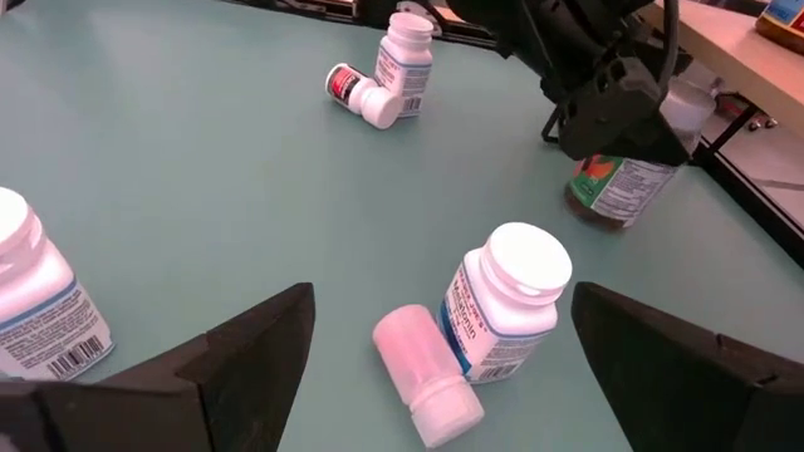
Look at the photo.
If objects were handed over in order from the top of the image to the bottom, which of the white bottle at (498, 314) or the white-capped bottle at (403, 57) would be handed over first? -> The white-capped bottle
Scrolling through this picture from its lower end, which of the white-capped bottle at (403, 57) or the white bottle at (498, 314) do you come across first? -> The white bottle
